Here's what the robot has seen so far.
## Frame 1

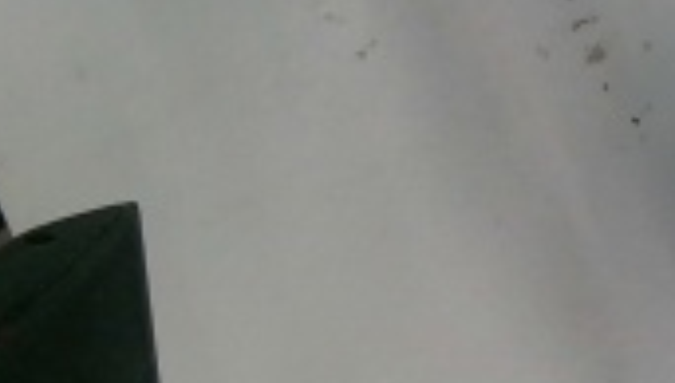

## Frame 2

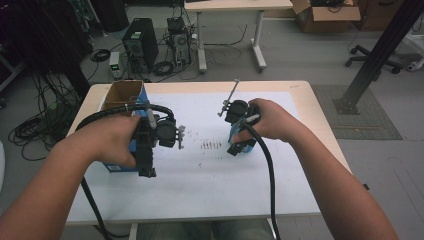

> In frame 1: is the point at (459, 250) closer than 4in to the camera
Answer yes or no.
No.
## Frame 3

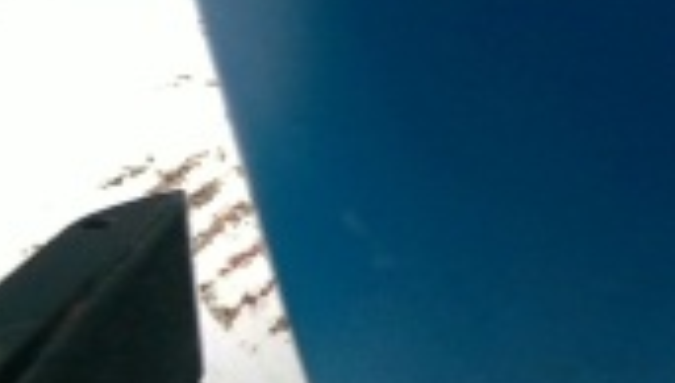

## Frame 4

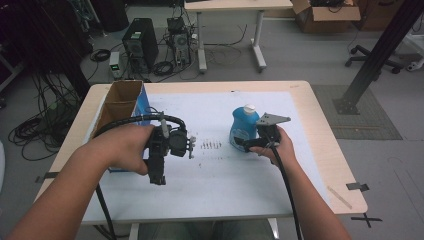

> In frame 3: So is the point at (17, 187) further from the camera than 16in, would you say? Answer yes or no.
No.
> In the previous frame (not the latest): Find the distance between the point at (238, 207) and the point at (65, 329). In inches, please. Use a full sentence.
Measured point to point, the point at (238, 207) and the point at (65, 329) are 5in apart.
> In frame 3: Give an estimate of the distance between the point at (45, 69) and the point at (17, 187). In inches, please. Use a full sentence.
The estimated distance from the point at (17, 187) to the point at (45, 69) is 2in.
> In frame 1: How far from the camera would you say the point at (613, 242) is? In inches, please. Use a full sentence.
The camera is separated from the point at (613, 242) by 10in.
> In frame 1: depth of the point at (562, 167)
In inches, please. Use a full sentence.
The point at (562, 167) has a depth from the camera of 10in.
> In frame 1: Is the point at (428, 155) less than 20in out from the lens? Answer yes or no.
Yes.
